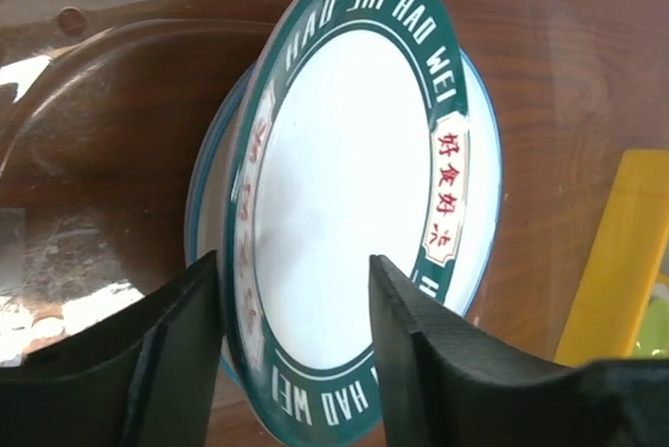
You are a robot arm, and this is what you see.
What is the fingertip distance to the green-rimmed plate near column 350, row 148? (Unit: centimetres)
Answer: Around 8.4 cm.
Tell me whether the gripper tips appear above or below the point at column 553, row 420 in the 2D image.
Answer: Above.
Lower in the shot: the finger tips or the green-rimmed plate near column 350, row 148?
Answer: The finger tips.
